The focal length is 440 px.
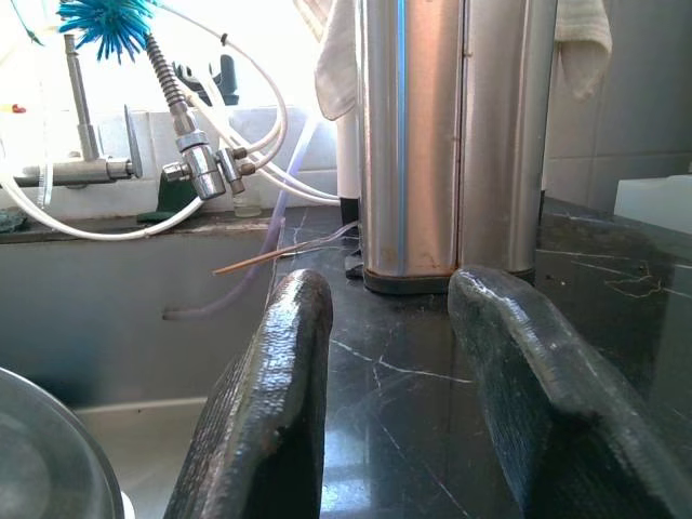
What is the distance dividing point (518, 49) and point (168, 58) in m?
0.263

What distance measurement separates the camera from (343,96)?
373mm

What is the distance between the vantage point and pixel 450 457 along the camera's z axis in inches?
5.61

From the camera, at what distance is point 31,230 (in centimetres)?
48.2

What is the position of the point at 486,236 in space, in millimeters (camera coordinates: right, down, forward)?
(91, -12, 271)

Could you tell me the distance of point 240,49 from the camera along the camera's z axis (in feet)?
1.334

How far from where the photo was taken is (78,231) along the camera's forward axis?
18.71 inches

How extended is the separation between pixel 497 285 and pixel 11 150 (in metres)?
0.552

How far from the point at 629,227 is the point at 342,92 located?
30.3cm

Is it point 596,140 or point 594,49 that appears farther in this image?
point 596,140

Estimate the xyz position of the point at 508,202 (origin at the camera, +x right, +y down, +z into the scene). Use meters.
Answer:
(0.104, -0.032, 0.266)

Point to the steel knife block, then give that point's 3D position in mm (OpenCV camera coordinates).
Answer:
(454, 129), at (65, -73, 248)

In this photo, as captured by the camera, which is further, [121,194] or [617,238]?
[121,194]

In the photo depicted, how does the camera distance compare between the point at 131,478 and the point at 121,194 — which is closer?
the point at 131,478

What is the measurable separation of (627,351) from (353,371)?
136 millimetres

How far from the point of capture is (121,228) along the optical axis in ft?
1.616

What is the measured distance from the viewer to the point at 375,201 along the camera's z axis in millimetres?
272

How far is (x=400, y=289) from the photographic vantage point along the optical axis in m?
0.281
